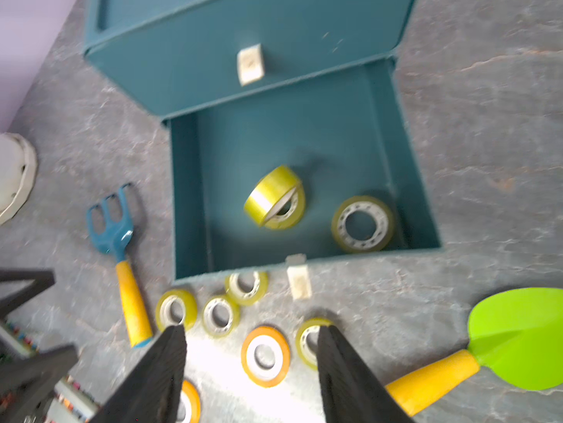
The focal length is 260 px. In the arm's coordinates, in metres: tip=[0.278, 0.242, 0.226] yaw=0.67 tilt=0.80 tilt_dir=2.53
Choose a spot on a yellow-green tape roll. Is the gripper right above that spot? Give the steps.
Yellow-green tape roll: pixel (361, 204)
Spot straight below the gripper: (301, 300)
Error right in the picture ≈ 0.061 m
Error up in the picture ≈ 0.078 m
Picture right, in the arm's axes = (cos(yaw), sin(yaw)) = (cos(0.67), sin(0.67)) = (0.784, 0.621)
Picture up, in the arm's axes = (-sin(yaw), cos(yaw)) = (-0.621, 0.784)
Move = error right × picture right + error up × picture up = 0.061 × (0.784, 0.621) + 0.078 × (-0.621, 0.784) = (-0.001, 0.099) m
New position = tip + move = (0.278, 0.242) + (-0.001, 0.099) = (0.277, 0.341) m
Distance to move = √((-0.001)² + 0.099²) = 0.099 m
Lined up (within 0.02 m)? 0.099 ≥ 0.02, so no
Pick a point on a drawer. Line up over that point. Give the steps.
Drawer: pixel (170, 24)
Spot straight below the gripper: (301, 300)
Error right in the picture ≈ -0.043 m
Error up in the picture ≈ 0.142 m
Picture right, in the arm's axes = (cos(yaw), sin(yaw)) = (cos(0.67), sin(0.67)) = (0.784, 0.621)
Picture up, in the arm's axes = (-sin(yaw), cos(yaw)) = (-0.621, 0.784)
Move = error right × picture right + error up × picture up = -0.043 × (0.784, 0.621) + 0.142 × (-0.621, 0.784) = (-0.122, 0.085) m
New position = tip + move = (0.278, 0.242) + (-0.122, 0.085) = (0.156, 0.327) m
Distance to move = √((-0.122)² + 0.085²) = 0.149 m
Lined up to begin with (within 0.02 m)? 0.149 ≥ 0.02, so no
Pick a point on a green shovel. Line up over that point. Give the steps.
Green shovel: pixel (539, 332)
Spot straight below the gripper: (301, 300)
Error right in the picture ≈ 0.206 m
Error up in the picture ≈ -0.017 m
Picture right, in the arm's axes = (cos(yaw), sin(yaw)) = (cos(0.67), sin(0.67)) = (0.784, 0.621)
Picture up, in the arm's axes = (-sin(yaw), cos(yaw)) = (-0.621, 0.784)
Move = error right × picture right + error up × picture up = 0.206 × (0.784, 0.621) + (-0.017) × (-0.621, 0.784) = (0.172, 0.115) m
New position = tip + move = (0.278, 0.242) + (0.172, 0.115) = (0.450, 0.357) m
Distance to move = √(0.172² + 0.115²) = 0.207 m
Lined up to begin with (within 0.02 m)? 0.207 ≥ 0.02, so no
